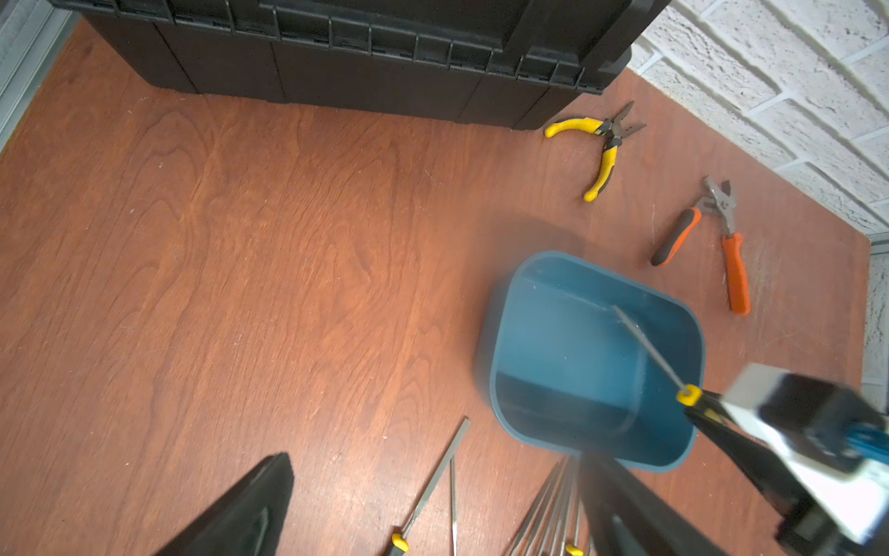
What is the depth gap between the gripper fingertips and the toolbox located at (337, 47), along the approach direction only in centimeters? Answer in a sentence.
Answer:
That'd be 20.0 cm.
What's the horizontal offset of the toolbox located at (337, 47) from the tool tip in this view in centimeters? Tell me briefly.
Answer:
Around 6.9 cm to the left.
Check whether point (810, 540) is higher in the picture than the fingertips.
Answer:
No.
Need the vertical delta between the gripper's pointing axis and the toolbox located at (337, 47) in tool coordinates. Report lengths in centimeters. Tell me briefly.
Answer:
A correction of 12.8 cm up.
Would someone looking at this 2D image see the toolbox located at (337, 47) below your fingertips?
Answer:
No.
